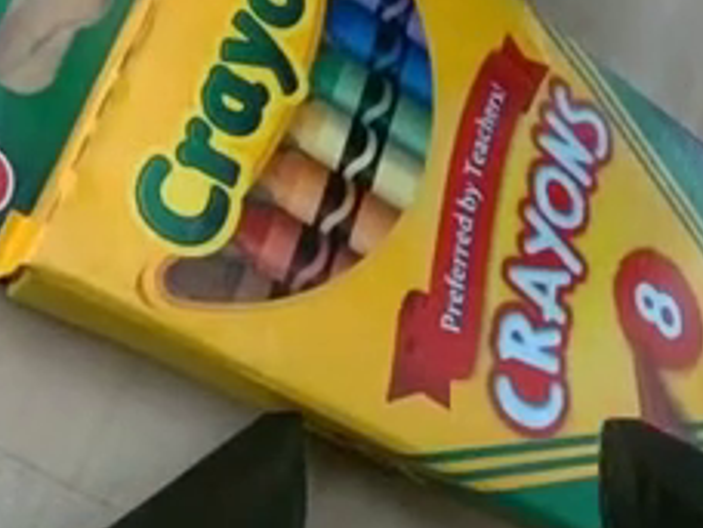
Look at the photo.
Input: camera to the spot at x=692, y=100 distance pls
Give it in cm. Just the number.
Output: 17.4
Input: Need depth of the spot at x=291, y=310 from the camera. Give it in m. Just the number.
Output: 0.106
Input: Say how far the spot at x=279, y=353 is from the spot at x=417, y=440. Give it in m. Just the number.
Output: 0.019
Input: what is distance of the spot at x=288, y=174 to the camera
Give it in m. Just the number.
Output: 0.110
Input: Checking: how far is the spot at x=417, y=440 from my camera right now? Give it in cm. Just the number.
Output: 11.0
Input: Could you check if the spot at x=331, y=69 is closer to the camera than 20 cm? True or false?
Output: true
